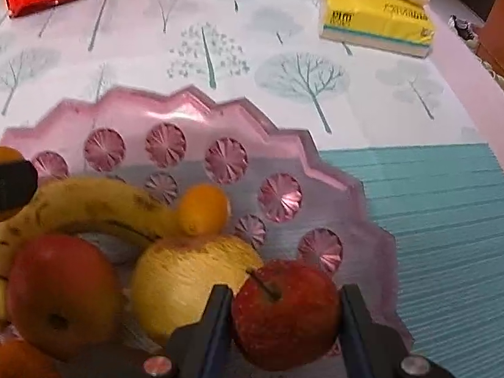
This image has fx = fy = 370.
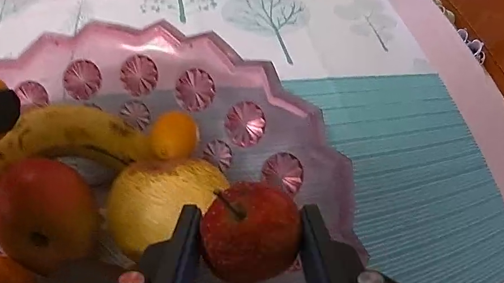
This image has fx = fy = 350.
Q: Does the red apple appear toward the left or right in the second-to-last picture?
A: left
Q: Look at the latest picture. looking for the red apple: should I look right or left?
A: left
